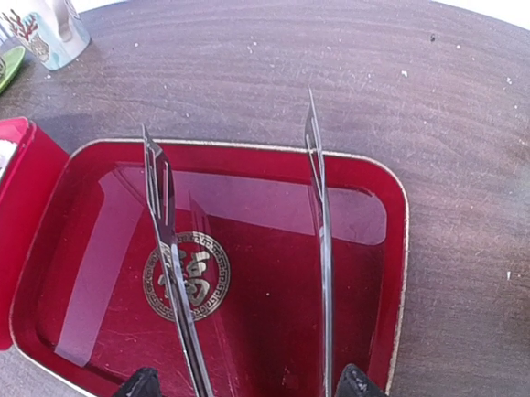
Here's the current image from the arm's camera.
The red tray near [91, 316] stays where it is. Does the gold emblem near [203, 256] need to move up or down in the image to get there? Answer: down
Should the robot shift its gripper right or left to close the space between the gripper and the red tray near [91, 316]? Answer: left
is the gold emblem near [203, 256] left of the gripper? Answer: yep
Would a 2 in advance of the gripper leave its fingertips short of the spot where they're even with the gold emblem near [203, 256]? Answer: yep
